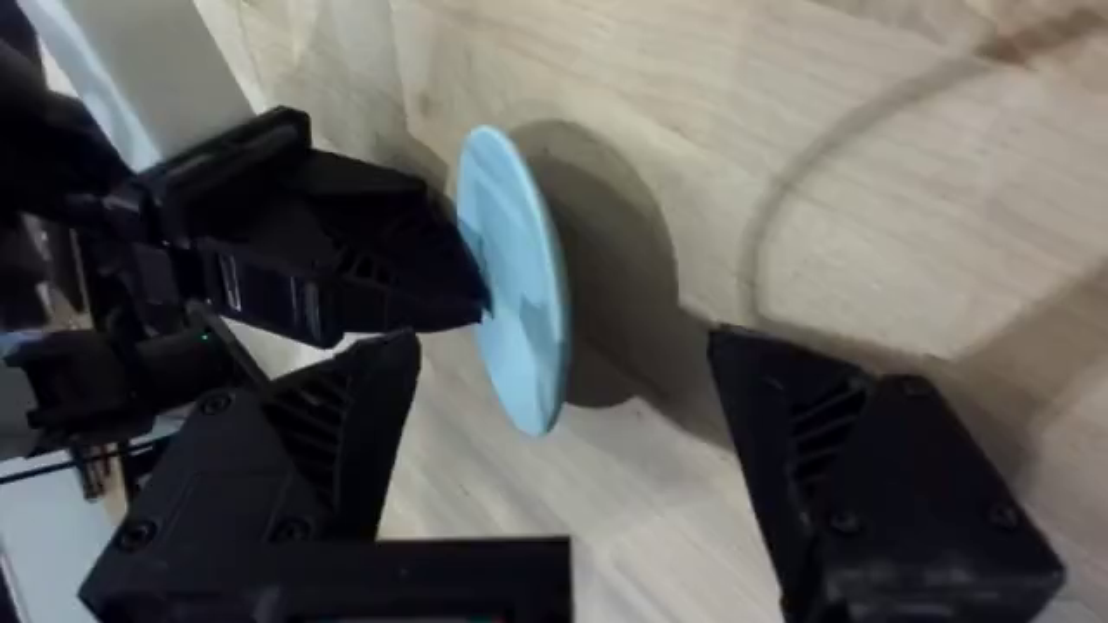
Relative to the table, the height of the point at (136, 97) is 10.4cm.
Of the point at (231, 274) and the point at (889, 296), the point at (231, 274) is higher.
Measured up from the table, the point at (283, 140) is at 5.2cm.
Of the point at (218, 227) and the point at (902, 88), the point at (902, 88) is lower.
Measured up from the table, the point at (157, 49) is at 9.2cm.
